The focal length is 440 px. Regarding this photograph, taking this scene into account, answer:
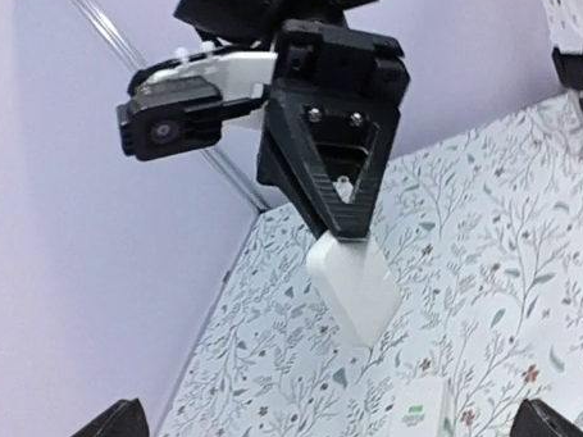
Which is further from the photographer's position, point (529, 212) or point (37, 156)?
point (37, 156)

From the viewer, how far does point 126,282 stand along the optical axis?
75.6 centimetres

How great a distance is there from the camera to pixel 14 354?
0.561 meters

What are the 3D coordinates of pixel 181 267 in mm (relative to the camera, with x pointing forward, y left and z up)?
(857, 221, -97)

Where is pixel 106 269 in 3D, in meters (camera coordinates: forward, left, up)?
(0.734, 0.331, -0.092)

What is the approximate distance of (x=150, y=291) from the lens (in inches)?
30.92

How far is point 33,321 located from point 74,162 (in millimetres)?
298

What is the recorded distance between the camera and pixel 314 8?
10.64 inches

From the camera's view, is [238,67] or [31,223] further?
[31,223]

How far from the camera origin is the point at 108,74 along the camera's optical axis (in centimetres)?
84.6

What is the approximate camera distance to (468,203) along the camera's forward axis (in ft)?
1.928

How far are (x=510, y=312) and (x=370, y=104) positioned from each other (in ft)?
1.067

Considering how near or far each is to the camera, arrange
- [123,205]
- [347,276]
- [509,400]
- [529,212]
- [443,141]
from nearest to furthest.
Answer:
[347,276] < [509,400] < [529,212] < [443,141] < [123,205]

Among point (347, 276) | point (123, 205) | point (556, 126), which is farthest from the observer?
point (123, 205)

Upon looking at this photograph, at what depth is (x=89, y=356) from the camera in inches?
25.73

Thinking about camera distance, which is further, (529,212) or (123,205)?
(123,205)

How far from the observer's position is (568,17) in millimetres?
383

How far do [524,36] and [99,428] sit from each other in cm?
77.2

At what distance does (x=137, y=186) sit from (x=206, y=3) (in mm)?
641

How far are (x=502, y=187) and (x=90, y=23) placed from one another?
0.883 m

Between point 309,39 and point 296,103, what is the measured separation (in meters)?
0.033

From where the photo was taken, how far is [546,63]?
0.633 meters

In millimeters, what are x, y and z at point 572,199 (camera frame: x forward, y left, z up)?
(460, -344, 22)
